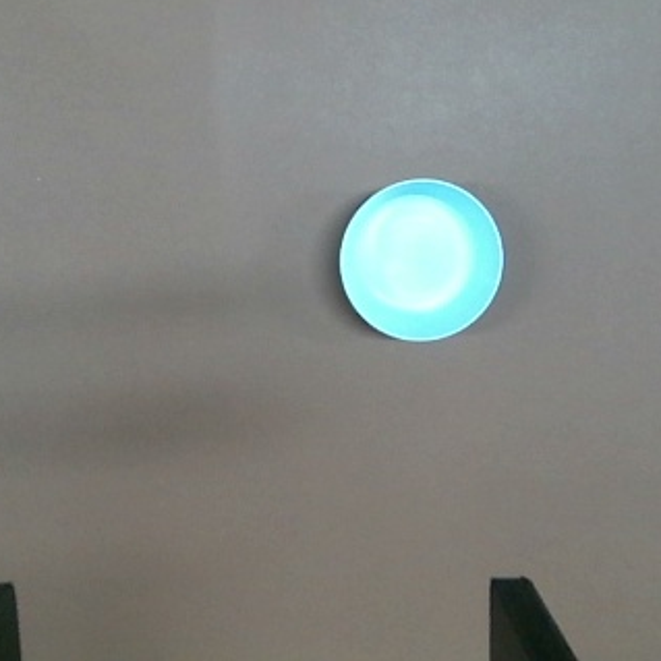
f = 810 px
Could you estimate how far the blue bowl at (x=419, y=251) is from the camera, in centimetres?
62.9
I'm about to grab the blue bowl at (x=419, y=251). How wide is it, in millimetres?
122
